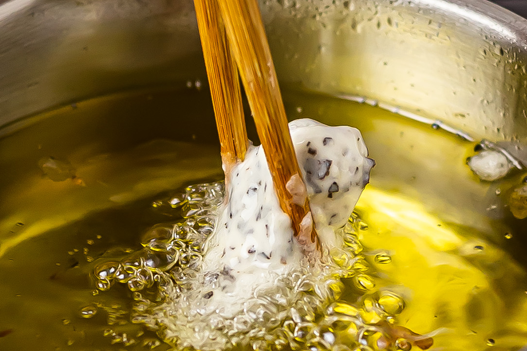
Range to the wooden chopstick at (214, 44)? ~39.3cm
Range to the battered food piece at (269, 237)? ~39.9cm
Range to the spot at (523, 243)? ~43.3cm
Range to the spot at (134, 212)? ~43.6cm
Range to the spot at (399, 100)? ~45.2cm
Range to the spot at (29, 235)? ~42.8cm
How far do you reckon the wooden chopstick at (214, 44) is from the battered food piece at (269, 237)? ~4.0cm
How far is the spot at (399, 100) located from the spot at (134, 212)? ~6.6cm
